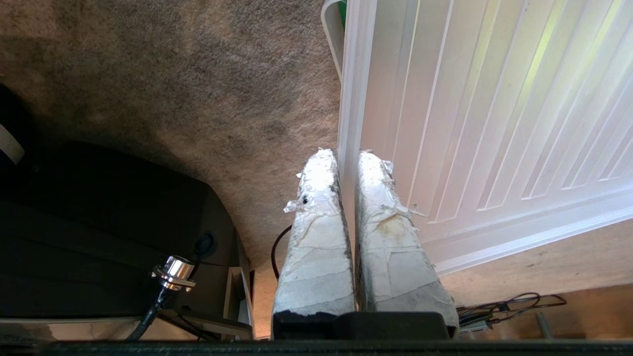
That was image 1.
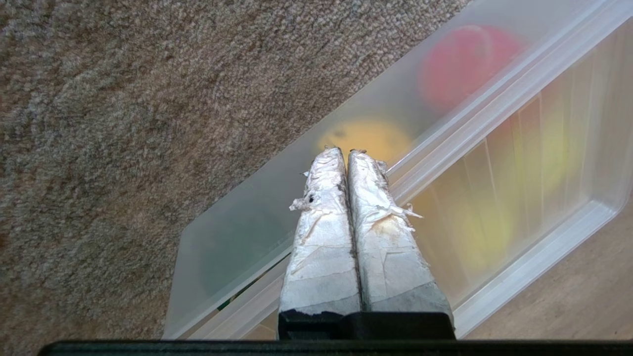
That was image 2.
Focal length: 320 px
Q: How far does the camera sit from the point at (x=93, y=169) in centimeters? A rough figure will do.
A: Approximately 16 centimetres.
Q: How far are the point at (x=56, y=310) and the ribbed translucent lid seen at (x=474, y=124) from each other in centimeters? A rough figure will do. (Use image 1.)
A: Approximately 34 centimetres.
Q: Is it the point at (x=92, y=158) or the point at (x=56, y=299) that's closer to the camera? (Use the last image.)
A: The point at (x=92, y=158).
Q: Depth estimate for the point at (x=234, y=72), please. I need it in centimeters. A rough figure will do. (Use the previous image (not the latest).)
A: Approximately 35 centimetres.
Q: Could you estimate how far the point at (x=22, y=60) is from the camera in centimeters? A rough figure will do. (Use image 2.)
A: Approximately 13 centimetres.
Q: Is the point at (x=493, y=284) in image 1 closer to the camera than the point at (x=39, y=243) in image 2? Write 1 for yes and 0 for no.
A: 0
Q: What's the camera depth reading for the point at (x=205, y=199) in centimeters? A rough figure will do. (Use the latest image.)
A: Approximately 20 centimetres.
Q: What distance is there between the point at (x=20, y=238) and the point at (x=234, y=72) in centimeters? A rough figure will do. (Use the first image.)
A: Approximately 24 centimetres.
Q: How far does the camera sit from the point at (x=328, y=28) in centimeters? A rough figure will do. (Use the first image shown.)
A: Approximately 24 centimetres.
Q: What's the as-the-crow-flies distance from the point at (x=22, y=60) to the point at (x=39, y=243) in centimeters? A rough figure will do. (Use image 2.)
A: Approximately 10 centimetres.
